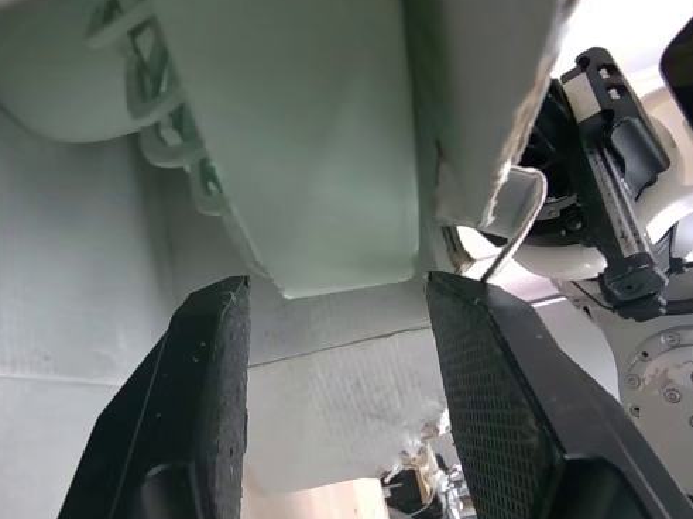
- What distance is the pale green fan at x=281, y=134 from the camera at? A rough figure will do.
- 3 in
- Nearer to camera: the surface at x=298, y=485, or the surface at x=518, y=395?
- The surface at x=518, y=395
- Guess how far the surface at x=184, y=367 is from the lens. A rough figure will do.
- 3 in
